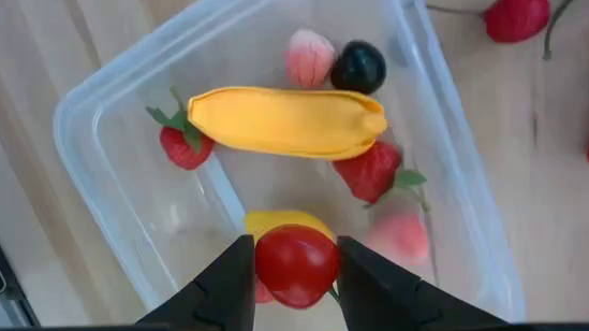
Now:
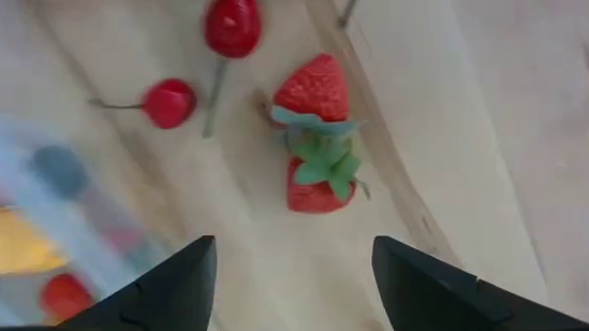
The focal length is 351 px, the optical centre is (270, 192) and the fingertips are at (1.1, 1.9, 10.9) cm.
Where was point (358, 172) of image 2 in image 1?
out of view
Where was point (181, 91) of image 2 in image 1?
[541, 1]
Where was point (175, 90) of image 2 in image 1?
out of view
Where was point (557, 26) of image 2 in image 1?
out of view
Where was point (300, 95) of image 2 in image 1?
out of view
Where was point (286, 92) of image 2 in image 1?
out of view
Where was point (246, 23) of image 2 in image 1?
out of view
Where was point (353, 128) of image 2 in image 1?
out of view
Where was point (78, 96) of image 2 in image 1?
out of view
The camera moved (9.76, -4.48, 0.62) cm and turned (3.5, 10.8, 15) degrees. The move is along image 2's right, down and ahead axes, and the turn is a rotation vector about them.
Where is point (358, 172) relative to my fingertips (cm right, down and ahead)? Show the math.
Match in image 1: out of view, so can't triangulate
Depth by eye ~ 17.7 cm
Right of the camera = (x - centre x) * depth / focal length = (358 - 270) * 17.7 / 351 = 4.4 cm
Down from the camera = (y - centre y) * depth / focal length = (172 - 192) * 17.7 / 351 = -1.0 cm
From the fingertips = (right, down, depth) - fingertips = (4.4, -1.0, 17.7) - (1.1, 1.9, 10.9) = (3.3, -2.9, 6.8) cm
If I closed now, would that point be between the fingertips? no
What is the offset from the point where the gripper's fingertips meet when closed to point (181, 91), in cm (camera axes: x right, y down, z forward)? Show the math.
Match in image 1: (541, 1)
Lens distortion: small
With the camera's turn undone = (541, 1) rotated by (-3.5, -10.8, -15) degrees = (396, -2)
Shift in x = 396 - 181 = 215 px
Pixels from centre = 396 - 270 = 126 px
Depth = (focal length * move right - pixels from centre * move ahead) / shift = (351 * 9.76 - 126 * 0.62) / 215 = (3425.76 - 78.12) / 215 = 3347.64 / 215 = 15.6 cm
Right of the camera = (x - centre x) * depth / focal length = (181 - 270) * 15.6 / 351 = -4.0 cm
Down from the camera = (y - centre y) * depth / focal length = (91 - 192) * 15.6 / 351 = -4.5 cm
From the fingertips = (right, down, depth) - fingertips = (-4.0, -4.5, 15.6) - (1.1, 1.9, 10.9) = (-5.1, -6.4, 4.7) cm
If I closed now, would that point be between the fingertips? no
